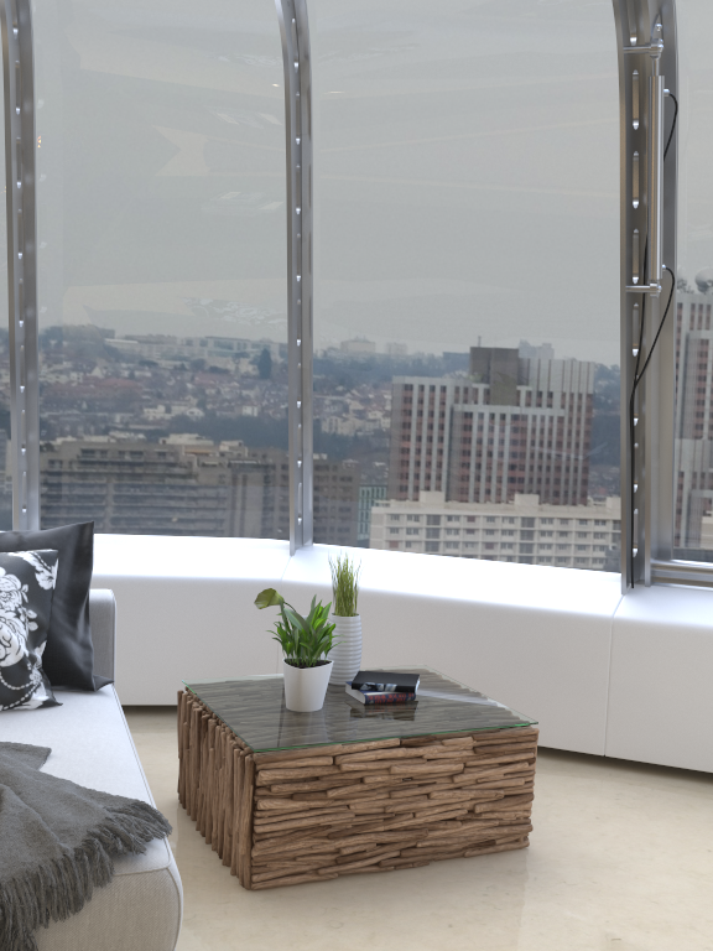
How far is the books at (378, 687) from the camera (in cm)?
381.9
